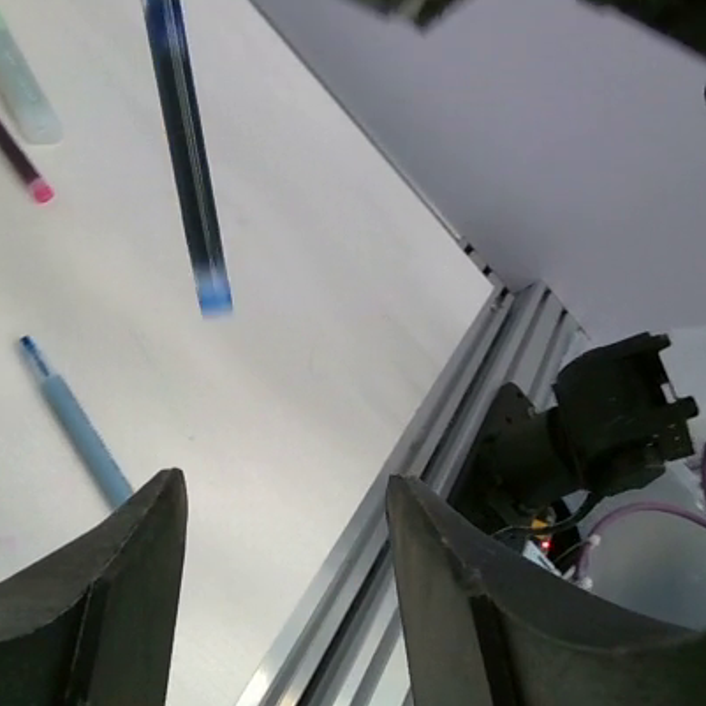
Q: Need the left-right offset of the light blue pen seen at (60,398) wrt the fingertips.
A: Left: 11.5 cm.
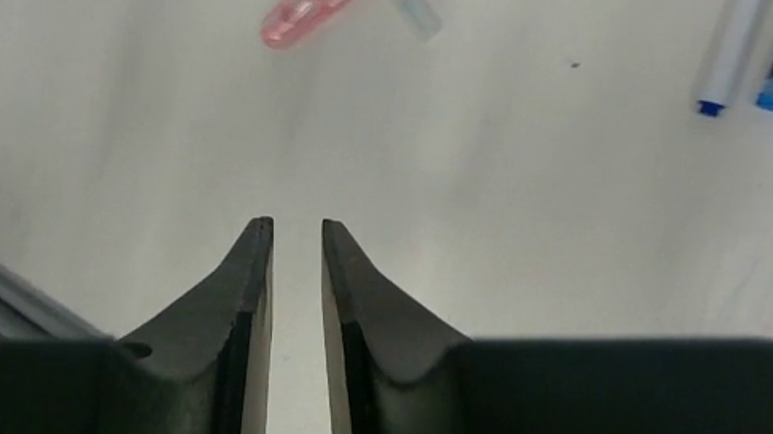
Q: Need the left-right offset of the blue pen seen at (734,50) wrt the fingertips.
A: Right: 17.3 cm.
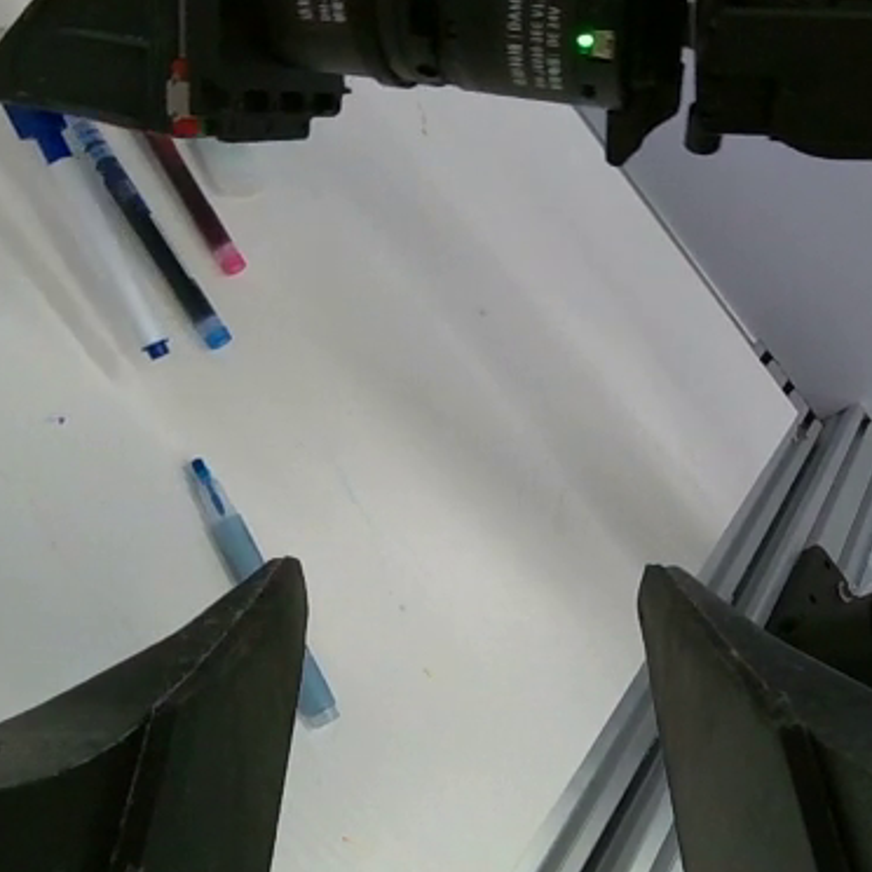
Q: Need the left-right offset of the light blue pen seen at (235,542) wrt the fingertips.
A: Left: 9.1 cm.
